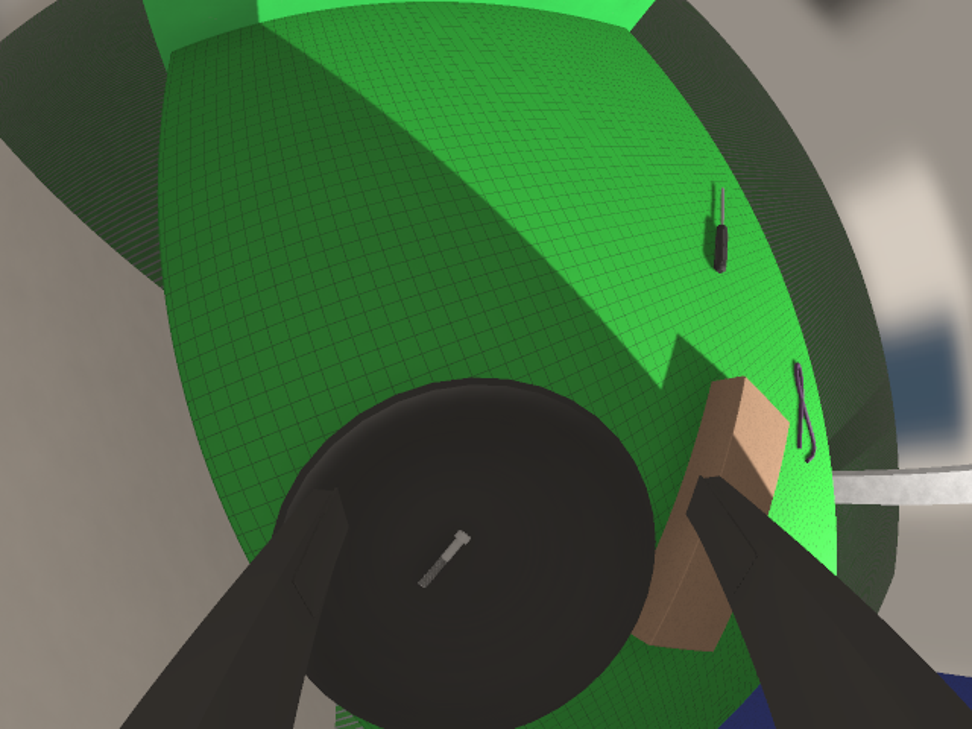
1. In the approach direction, what's the distance between the fingertips and the box located at (682, 565), in centimeters? Roughly is fine. Answer in JSON.
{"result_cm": 7}
2. By how much, and which way, is the bolt located at (445, 558) off to the side of the gripper, in centimeters? Roughly is fine. Answer in JSON. Use signs: + is right.
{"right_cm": -3}
3. To grab the screwdriver located at (722, 242), do I steer left or right? Answer in JSON.
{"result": "right"}
4. Is the box located at (682, 565) found on the right side of the jaws from the camera's view? Answer in JSON.
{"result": true}
5. With depth held fixed, what translation aligns the gripper with point (371, 544), in centimeters? Roughly is fine. Answer in JSON. Use signs: + is right and up.
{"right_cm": -7, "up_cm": -8}
6. can u tell if point (555, 237) is left or right of gripper
Answer in JSON.
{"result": "right"}
7. Would a 10 centimeters advance of the TCP along its approach vector fall short of the bolt located at (445, 558)? Answer in JSON.
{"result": false}
